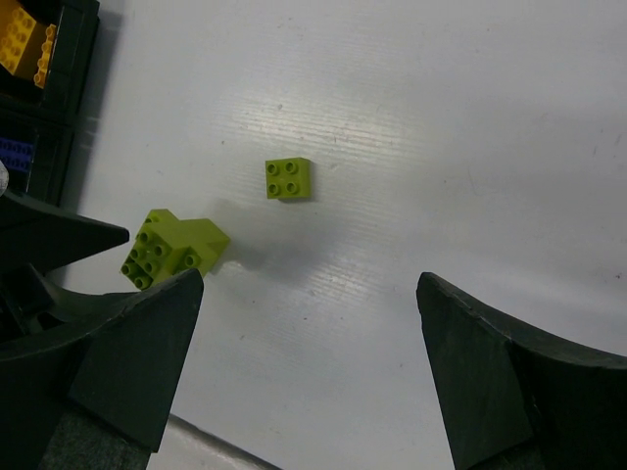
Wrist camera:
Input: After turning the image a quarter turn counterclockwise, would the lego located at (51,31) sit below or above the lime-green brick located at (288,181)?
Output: below
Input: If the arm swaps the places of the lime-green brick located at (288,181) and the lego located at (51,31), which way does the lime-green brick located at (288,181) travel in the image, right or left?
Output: left
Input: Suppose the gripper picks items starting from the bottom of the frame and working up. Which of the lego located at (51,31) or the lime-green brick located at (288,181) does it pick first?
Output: the lime-green brick
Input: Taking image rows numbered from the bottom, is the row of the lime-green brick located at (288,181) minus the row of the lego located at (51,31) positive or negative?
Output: negative
